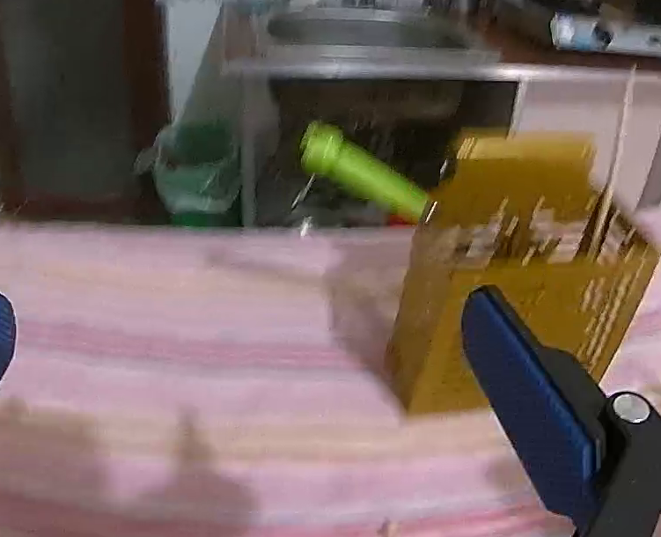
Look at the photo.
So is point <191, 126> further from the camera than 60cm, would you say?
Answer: Yes.
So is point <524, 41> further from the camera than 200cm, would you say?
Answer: No.
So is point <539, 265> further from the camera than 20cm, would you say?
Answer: Yes.
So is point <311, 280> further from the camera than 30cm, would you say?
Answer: Yes.
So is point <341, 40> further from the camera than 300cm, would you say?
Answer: No.
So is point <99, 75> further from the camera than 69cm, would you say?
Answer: Yes.
